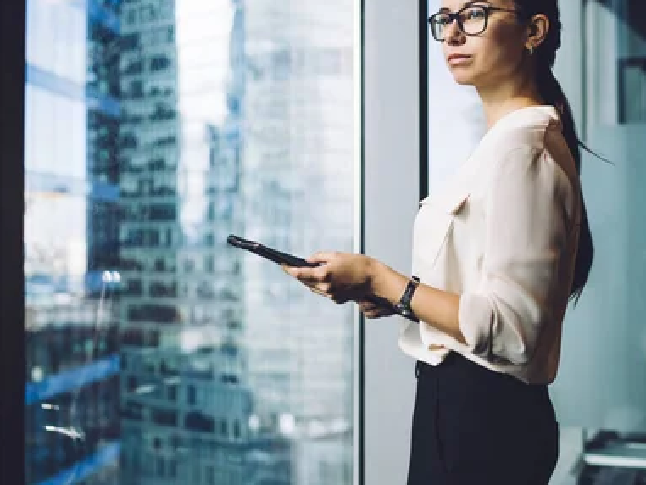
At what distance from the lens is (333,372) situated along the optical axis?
2355mm

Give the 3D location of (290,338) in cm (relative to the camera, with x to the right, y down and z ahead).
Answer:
(-8, 23, 218)

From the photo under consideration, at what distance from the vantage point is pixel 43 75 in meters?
1.25

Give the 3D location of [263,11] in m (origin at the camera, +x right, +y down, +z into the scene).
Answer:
(-0.14, -0.53, 2.06)

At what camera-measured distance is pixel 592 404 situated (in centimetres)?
414

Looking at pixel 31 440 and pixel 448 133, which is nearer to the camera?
pixel 31 440

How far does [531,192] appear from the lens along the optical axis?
130cm

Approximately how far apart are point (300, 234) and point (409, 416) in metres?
0.53

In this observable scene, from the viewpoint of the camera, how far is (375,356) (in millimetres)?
2291

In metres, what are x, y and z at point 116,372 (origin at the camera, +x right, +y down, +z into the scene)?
(-0.34, 0.21, 1.49)

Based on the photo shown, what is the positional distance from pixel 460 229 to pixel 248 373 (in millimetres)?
792

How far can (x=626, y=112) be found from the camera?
14.1ft

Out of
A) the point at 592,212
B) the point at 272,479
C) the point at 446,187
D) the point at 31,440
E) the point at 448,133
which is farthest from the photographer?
the point at 592,212

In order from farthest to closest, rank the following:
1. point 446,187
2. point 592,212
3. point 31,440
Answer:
point 592,212, point 446,187, point 31,440

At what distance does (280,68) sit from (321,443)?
950 millimetres

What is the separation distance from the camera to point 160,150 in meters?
1.64

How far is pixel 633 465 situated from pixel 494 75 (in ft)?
11.1

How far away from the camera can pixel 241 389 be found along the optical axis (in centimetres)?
200

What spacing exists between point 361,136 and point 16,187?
4.25 feet

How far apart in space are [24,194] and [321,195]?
119 centimetres

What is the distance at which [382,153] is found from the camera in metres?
2.28

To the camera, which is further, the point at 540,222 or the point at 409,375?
the point at 409,375

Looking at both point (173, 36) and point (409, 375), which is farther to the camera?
point (409, 375)
